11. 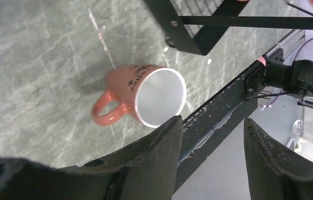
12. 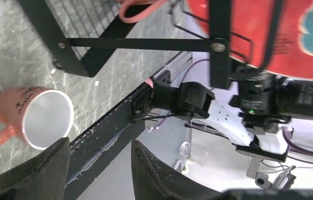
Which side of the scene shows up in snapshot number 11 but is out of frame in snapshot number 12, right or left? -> left
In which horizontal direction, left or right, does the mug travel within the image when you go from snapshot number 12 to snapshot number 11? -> right
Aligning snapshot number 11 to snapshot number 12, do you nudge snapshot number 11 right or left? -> left
